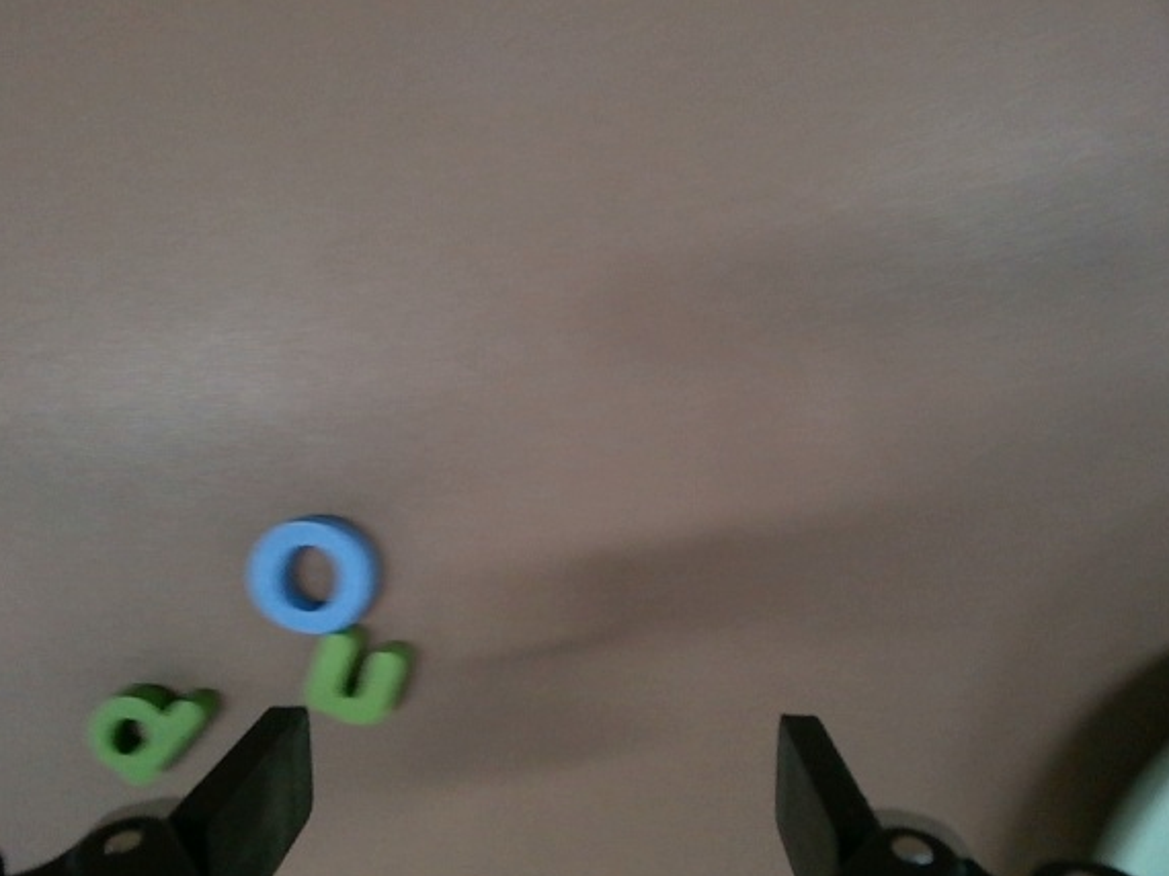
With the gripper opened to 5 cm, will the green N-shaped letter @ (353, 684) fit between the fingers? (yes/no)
Yes
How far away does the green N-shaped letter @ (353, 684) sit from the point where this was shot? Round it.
9 in
